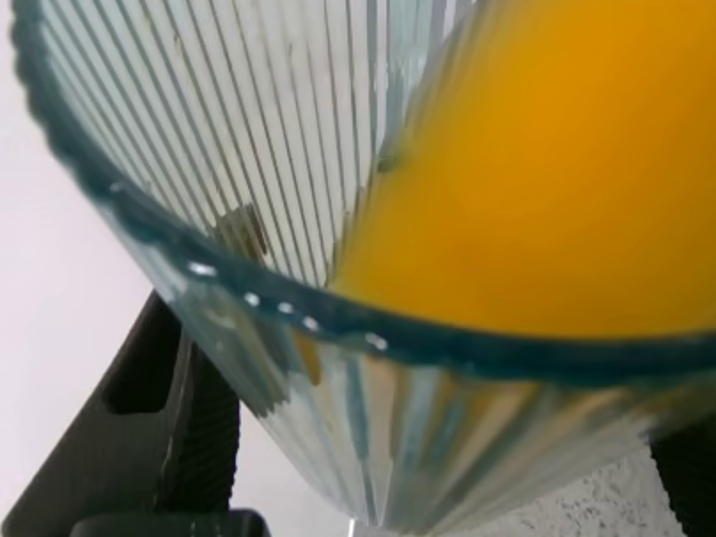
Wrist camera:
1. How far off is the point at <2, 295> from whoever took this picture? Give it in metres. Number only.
0.34
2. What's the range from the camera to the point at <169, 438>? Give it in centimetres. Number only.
8
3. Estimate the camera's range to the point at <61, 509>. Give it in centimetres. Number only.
7
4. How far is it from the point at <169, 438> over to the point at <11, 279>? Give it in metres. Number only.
0.32
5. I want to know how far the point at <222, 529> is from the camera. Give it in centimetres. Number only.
6
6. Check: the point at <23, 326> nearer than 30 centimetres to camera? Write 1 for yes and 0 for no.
0
